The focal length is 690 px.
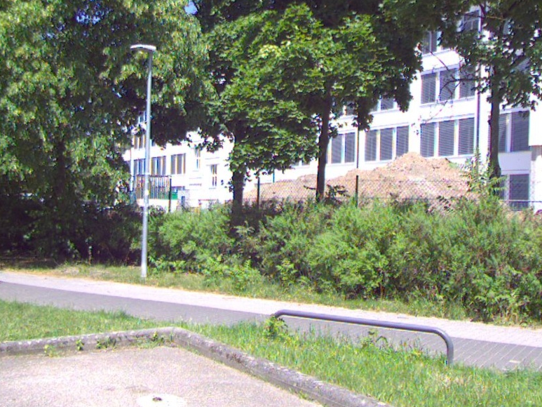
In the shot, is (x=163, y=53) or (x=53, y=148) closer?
(x=163, y=53)

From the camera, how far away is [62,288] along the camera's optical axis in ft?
32.9

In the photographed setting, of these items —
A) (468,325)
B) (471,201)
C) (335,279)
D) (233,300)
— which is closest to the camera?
(468,325)

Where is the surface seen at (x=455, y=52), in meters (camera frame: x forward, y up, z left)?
(12.70, 2.58, -3.26)

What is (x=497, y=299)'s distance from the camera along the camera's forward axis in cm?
1064

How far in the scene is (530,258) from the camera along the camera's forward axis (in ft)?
33.7

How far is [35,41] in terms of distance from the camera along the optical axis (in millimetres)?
14505

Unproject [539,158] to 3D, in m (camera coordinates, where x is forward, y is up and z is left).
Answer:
(44.57, 2.63, -16.62)

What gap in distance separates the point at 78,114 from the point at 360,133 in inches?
1936

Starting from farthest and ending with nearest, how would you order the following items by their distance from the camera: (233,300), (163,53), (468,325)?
1. (163,53)
2. (233,300)
3. (468,325)

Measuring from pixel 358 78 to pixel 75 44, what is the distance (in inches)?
278

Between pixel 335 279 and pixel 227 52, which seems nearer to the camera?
pixel 335 279

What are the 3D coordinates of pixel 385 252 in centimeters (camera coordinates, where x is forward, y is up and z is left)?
(1186, -81, -191)

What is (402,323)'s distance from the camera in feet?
27.4

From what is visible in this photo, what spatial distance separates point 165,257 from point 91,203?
452cm

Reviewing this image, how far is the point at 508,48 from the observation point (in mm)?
12229

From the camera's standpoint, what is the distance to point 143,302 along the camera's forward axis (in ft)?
29.7

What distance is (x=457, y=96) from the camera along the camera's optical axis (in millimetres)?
54119

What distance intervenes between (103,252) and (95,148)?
8.48 feet

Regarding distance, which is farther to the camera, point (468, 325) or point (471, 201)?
point (471, 201)

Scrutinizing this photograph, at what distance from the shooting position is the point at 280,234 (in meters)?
12.9

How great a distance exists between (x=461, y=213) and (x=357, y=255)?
71.3 inches

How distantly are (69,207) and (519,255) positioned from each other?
1129 centimetres
